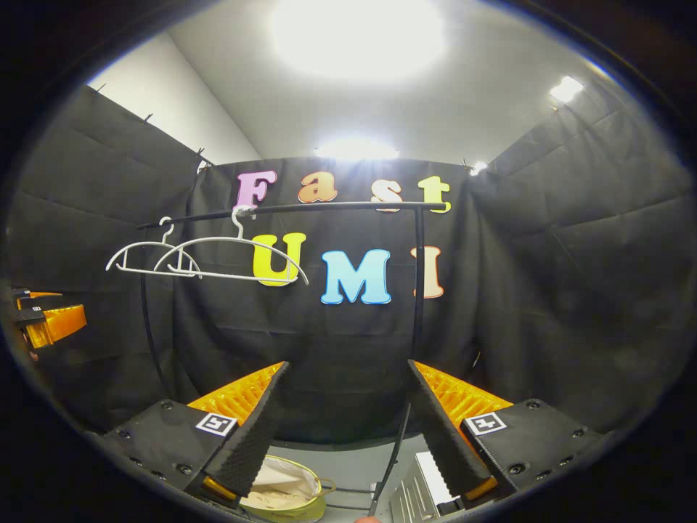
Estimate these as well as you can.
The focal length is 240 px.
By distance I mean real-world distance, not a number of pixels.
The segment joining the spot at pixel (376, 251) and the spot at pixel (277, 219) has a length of 58 cm.
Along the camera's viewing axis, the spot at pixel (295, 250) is 117 cm out.
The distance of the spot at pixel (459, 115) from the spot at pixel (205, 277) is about 286 cm.
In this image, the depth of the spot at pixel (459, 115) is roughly 183 cm.
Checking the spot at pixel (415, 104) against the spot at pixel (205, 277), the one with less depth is the spot at pixel (205, 277).
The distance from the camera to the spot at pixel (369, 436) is 95 cm.
